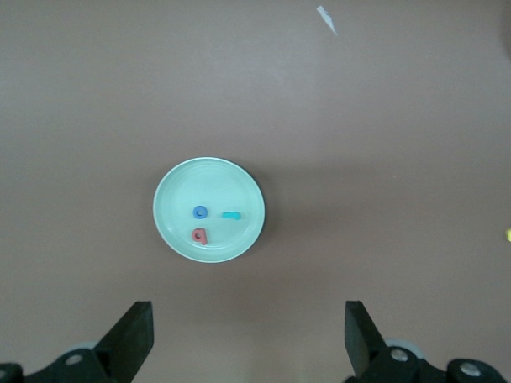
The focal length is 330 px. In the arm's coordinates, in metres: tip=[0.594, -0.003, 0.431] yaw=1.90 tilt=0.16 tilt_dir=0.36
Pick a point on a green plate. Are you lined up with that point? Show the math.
Green plate: at (209, 202)
Going straight down, the gripper lands at: (263, 159)
Error right in the picture ≈ -0.102 m
Error up in the picture ≈ -0.078 m
Picture right, in the arm's axes = (cos(yaw), sin(yaw)) = (cos(1.90), sin(1.90)) = (-0.323, 0.946)
Picture up, in the arm's axes = (-sin(yaw), cos(yaw)) = (-0.946, -0.323)
Move = error right × picture right + error up × picture up = -0.102 × (-0.323, 0.946) + (-0.078) × (-0.946, -0.323) = (0.107, -0.071) m
Target = tip + move = (0.594, -0.003) + (0.107, -0.071) = (0.701, -0.074) m
Length of the move = √(0.107² + (-0.071)²) = 0.128 m
Lined up (within 0.02 m)? 0.128 ≥ 0.02, so no
